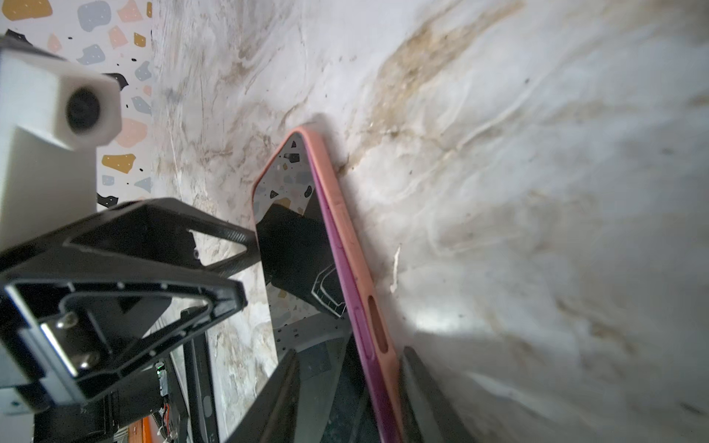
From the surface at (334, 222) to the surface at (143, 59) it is 666 millimetres.
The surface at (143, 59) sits 517 millimetres from the camera.
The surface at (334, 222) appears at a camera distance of 109 millimetres.
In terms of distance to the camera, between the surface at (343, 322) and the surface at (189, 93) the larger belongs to the surface at (189, 93).
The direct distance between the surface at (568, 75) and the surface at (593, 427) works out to 82 millimetres.
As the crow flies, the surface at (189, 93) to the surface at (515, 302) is 371 millimetres.
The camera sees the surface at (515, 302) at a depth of 72 millimetres.
